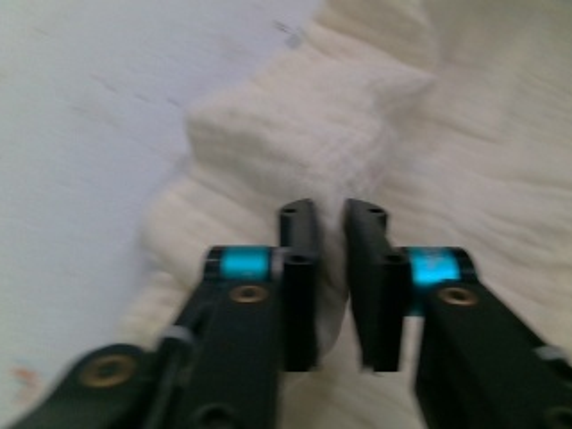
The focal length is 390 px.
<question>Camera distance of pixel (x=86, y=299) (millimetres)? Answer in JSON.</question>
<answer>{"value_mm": 133}</answer>
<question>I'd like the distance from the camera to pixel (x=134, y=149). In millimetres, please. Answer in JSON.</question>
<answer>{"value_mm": 163}</answer>
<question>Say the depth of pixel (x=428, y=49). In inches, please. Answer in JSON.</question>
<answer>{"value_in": 7.1}</answer>
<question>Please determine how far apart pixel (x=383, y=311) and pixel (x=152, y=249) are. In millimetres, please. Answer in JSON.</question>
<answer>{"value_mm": 84}</answer>
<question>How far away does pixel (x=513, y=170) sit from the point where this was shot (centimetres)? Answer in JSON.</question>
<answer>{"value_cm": 16.9}</answer>
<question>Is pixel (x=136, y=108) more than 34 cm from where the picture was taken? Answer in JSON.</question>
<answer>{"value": false}</answer>
